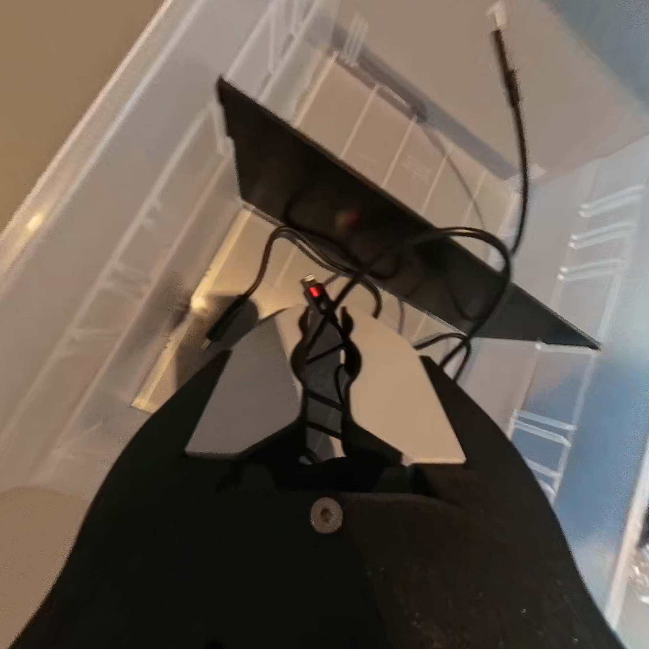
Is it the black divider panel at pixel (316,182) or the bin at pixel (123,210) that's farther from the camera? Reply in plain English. The black divider panel, I'd say.
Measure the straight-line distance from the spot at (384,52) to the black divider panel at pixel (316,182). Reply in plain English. roughly 13.7cm
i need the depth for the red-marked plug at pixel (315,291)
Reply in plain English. That's 16.0cm.
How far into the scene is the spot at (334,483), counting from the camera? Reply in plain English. Roughly 17.2cm.
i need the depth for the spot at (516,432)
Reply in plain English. Roughly 15.0cm from the viewpoint.
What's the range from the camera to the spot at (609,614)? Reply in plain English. Around 9.8cm.
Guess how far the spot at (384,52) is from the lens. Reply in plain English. The camera is 17.4cm from the spot at (384,52).
